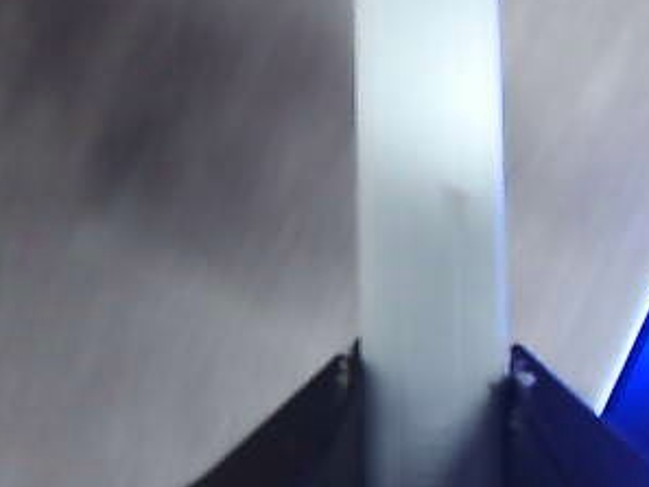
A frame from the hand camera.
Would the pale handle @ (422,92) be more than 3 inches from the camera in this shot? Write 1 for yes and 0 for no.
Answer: 1
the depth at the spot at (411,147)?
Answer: 4.4 inches
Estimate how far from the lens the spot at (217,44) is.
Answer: 9.8 inches
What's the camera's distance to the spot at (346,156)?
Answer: 9.7 inches
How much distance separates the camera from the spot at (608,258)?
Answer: 9.4 inches
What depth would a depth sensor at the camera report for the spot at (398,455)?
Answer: 4.6 inches
